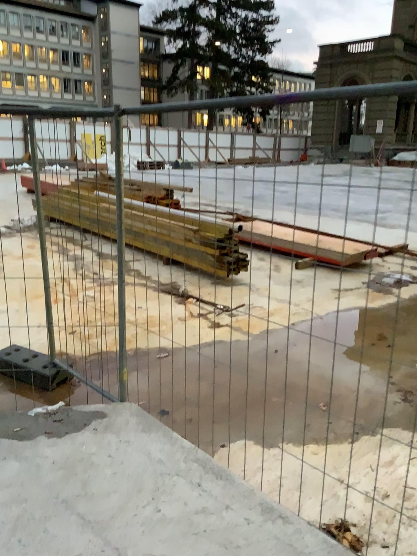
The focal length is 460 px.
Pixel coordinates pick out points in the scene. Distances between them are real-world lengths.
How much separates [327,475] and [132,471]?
1.07 m

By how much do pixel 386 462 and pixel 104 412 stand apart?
162 centimetres

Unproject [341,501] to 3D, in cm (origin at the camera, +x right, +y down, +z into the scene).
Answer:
(69, 118, 237)

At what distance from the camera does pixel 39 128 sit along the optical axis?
299cm

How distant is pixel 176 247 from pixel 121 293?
19.6 inches

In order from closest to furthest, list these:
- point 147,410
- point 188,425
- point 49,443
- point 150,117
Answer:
point 150,117, point 49,443, point 188,425, point 147,410

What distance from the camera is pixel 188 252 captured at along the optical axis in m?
2.27

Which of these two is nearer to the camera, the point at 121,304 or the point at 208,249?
the point at 208,249

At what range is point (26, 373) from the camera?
10.7 feet

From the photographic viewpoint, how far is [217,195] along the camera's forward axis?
2.04 metres

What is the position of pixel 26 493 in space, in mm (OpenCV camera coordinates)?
(-809, 986, 2055)

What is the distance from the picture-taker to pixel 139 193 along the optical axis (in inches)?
94.3

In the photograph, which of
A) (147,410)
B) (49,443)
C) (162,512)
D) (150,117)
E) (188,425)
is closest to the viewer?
(162,512)

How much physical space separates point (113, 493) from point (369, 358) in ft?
8.46

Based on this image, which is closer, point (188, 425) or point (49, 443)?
point (49, 443)

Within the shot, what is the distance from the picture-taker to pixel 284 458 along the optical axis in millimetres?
2627

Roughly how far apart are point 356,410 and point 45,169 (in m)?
2.60

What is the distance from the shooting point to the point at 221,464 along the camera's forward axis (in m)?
2.63

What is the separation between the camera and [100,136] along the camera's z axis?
8.51 ft

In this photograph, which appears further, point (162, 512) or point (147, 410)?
point (147, 410)

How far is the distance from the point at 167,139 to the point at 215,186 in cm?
38

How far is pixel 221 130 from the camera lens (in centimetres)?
196

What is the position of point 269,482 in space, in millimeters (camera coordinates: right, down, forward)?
(331, 1127, 2471)
